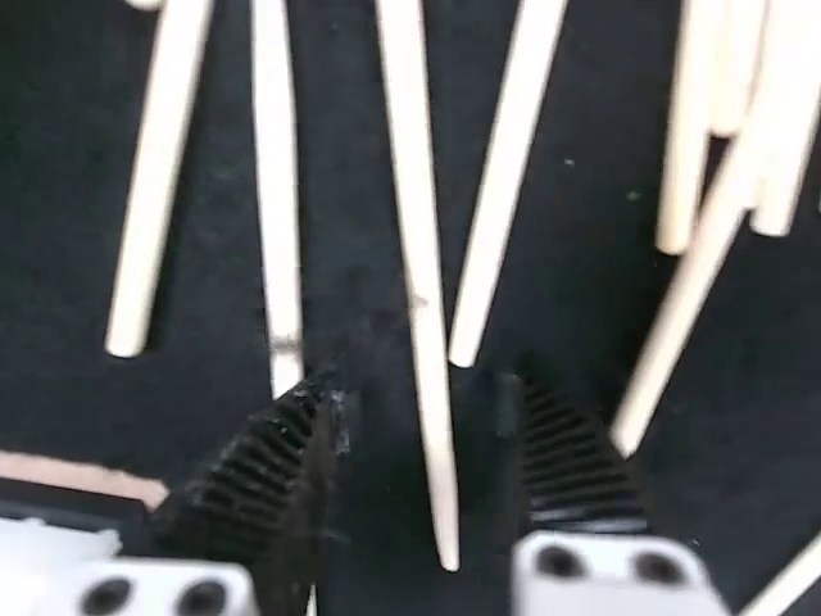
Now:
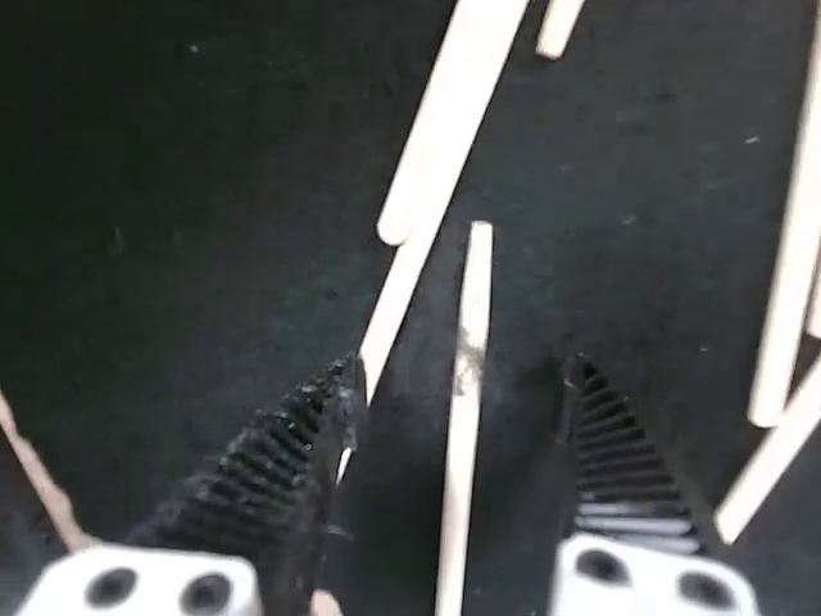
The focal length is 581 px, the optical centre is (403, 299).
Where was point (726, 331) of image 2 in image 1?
[614, 154]
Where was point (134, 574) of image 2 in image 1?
on the gripper
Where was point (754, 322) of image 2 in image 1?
[648, 142]
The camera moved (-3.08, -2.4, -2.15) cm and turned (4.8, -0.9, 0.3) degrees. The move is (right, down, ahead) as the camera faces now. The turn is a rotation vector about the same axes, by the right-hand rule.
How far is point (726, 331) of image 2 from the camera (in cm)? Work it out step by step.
Same point in image 1: (614, 154)
Lens distortion: small
Without the rotation = (614, 154) rotated by (-4.8, 0.9, -0.3) degrees = (620, 203)
Parallax in y = 203 - 331 = -128 px
Pixels from centre = 203 - 299 = -96 px
Depth = (focal length · move down - pixels from centre · move ahead) / parallax = (581 · (-2.4) - (-96) · (-2.15)) / (-128) = (-1394.4 - 206.4) / (-128) = -1600.8 / (-128) = 12.5 cm
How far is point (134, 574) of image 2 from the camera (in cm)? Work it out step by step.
Same point in image 1: it moves with the camera, so can't triangulate
Depth ≈ 7.5 cm
